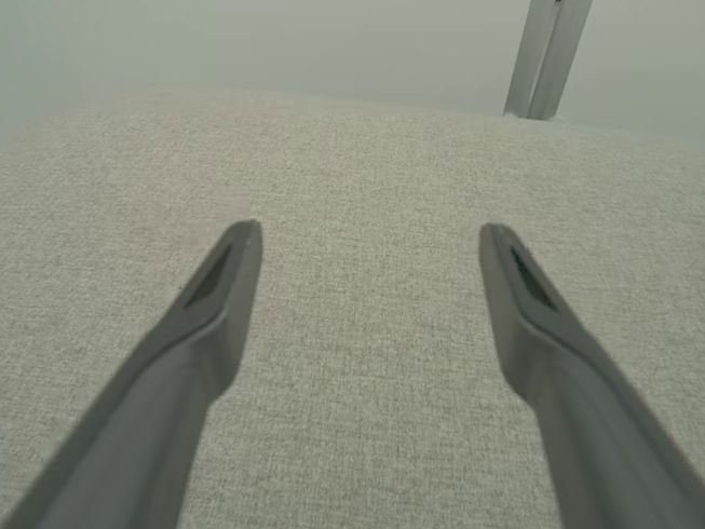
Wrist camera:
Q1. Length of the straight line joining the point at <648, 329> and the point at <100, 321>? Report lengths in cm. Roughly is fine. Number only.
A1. 25

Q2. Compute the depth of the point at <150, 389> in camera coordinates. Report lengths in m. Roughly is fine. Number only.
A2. 0.07

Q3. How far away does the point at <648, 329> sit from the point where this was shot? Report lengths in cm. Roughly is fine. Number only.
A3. 24

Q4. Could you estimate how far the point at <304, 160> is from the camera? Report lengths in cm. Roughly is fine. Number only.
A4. 34

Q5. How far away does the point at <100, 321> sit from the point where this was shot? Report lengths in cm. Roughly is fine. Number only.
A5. 23

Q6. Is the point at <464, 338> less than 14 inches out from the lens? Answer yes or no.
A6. yes

